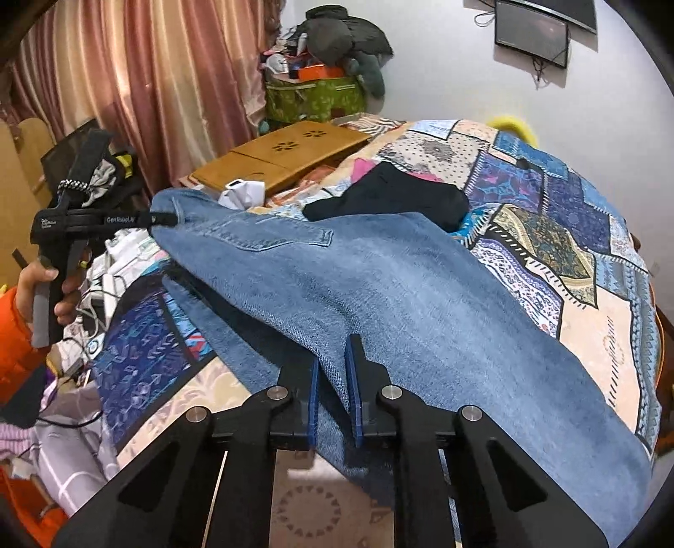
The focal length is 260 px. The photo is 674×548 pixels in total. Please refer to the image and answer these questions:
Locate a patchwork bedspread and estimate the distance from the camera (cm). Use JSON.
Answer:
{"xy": [548, 236], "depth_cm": 31.9}

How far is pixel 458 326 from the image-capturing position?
0.175 meters

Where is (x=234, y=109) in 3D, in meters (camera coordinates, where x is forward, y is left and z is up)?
(1.350, 0.619, 1.106)

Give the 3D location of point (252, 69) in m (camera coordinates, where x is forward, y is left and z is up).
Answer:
(1.323, 0.532, 1.463)

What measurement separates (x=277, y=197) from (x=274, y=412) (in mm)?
606

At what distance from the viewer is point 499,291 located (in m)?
0.208

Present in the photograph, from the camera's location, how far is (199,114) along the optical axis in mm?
1224

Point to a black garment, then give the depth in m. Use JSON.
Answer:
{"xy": [392, 202], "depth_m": 0.434}

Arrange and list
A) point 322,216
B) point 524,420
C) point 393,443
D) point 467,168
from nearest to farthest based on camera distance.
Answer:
1. point 393,443
2. point 524,420
3. point 322,216
4. point 467,168

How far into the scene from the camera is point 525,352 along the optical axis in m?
0.166

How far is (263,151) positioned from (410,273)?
697 mm

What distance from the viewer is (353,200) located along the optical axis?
0.435 meters

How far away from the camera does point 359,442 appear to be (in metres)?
0.064

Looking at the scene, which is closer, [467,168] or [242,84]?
[467,168]

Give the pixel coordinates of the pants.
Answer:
[400,295]

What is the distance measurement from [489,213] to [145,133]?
1704 mm

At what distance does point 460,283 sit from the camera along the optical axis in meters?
0.210

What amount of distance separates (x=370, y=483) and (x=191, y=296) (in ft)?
0.613

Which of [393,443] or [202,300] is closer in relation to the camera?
[393,443]

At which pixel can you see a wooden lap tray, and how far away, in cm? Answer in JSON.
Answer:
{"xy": [287, 156], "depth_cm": 68.4}

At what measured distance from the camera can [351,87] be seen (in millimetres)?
1337
